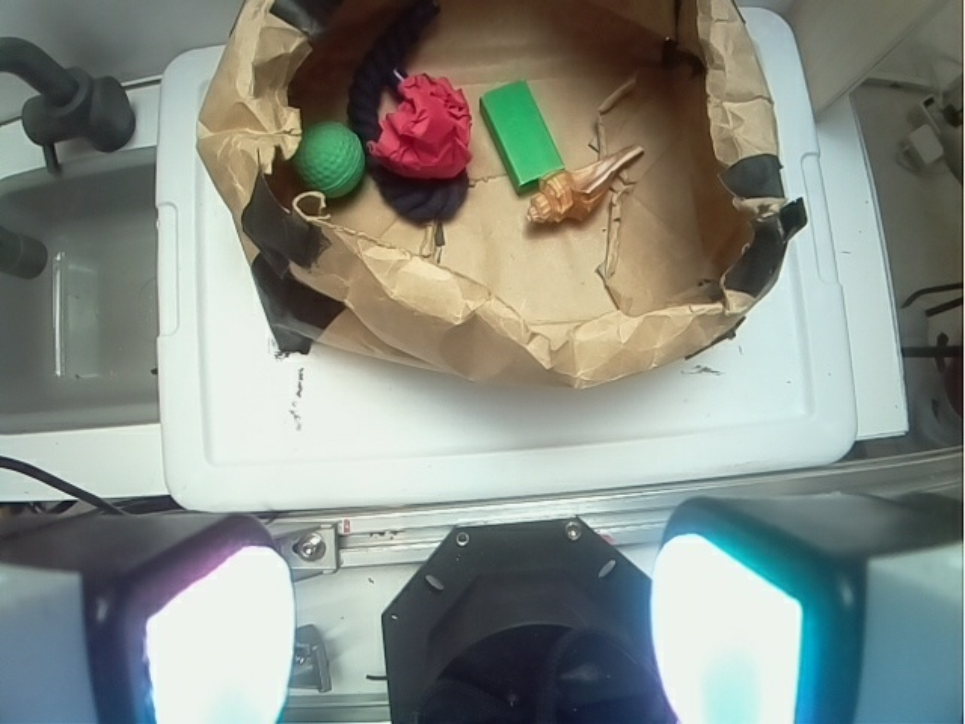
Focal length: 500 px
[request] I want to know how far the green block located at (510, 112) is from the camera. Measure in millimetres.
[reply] The camera is 286 millimetres from the green block located at (510, 112).
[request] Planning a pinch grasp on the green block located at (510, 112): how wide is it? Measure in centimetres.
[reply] About 3.1 centimetres, judging by the image.
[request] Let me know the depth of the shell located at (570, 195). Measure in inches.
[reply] That's 10.7 inches.
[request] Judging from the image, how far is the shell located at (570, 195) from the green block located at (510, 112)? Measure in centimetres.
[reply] Roughly 6.5 centimetres.
